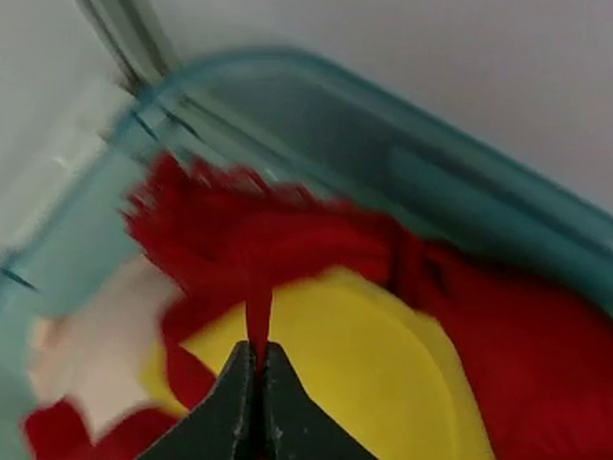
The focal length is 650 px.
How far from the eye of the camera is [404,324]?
25.9 cm

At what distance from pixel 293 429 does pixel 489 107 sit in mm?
210

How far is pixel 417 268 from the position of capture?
302mm

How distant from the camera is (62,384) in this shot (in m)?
0.304

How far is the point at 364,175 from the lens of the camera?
36.3cm

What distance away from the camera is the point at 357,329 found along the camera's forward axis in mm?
258

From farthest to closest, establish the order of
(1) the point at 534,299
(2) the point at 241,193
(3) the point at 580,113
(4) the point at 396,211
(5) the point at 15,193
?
1. (5) the point at 15,193
2. (4) the point at 396,211
3. (2) the point at 241,193
4. (1) the point at 534,299
5. (3) the point at 580,113

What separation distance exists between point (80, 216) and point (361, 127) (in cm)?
15.3

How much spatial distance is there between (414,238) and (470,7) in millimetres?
121

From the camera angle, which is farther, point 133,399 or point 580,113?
point 133,399

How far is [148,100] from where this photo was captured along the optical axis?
1.070 ft

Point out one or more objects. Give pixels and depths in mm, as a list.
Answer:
- red bra (519, 334): 270 mm
- bin (70, 234): 330 mm

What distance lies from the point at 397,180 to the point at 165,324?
0.141m

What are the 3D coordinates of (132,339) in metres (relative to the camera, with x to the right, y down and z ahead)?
(-0.084, 0.053, 0.306)

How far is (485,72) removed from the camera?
25.5cm

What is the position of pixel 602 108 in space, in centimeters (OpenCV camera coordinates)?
(10.2, -4.2, 23.3)

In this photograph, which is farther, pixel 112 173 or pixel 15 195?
pixel 15 195

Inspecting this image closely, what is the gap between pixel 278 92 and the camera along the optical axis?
0.337 meters
